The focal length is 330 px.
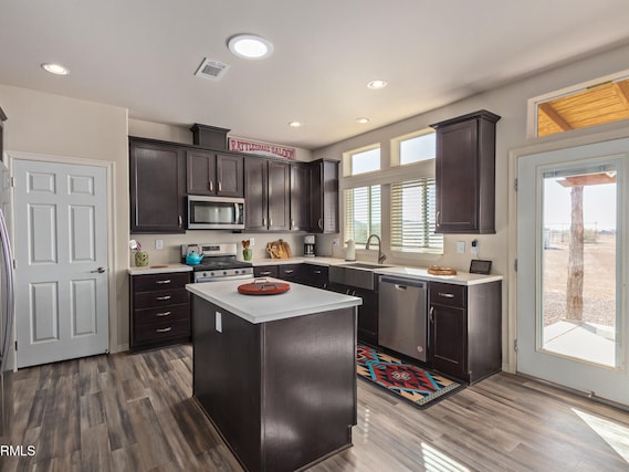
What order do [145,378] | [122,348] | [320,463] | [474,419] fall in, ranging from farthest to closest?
1. [122,348]
2. [145,378]
3. [474,419]
4. [320,463]

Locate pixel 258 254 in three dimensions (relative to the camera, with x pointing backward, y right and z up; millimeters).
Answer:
(-5204, -906, -299)

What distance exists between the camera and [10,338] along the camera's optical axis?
6.15 ft

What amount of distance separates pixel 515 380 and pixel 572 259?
120cm

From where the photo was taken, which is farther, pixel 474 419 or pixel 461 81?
pixel 461 81

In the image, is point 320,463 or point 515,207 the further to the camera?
point 515,207

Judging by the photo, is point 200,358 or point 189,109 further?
point 189,109

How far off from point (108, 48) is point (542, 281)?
4092 millimetres

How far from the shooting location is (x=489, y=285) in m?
3.13

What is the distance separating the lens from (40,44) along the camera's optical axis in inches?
94.2

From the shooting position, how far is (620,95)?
2.60m

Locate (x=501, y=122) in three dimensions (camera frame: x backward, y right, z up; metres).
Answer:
(-3.21, 1.82, 1.11)

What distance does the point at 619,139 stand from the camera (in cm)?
253

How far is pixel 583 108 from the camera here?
2787mm

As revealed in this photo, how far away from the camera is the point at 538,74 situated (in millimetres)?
2934

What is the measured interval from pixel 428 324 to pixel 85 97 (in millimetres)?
4205

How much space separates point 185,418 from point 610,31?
4.06 metres

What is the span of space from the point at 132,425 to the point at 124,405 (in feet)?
1.10

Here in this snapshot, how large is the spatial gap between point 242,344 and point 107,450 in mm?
1129

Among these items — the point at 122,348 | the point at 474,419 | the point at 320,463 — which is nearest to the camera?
the point at 320,463

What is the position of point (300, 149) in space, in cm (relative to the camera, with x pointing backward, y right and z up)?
(-570, -26, 151)

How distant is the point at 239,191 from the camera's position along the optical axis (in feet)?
15.2

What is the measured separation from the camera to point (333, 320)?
202 cm
